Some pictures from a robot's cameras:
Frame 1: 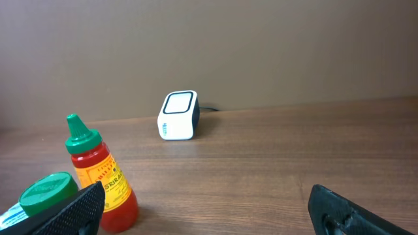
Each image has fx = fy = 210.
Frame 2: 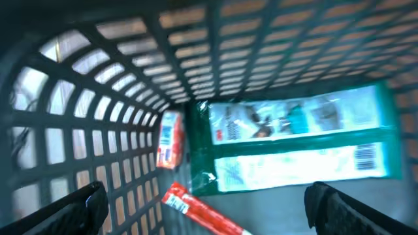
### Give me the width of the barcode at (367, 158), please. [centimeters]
2.9 centimeters

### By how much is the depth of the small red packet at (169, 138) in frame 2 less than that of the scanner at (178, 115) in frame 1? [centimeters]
23.8 centimeters

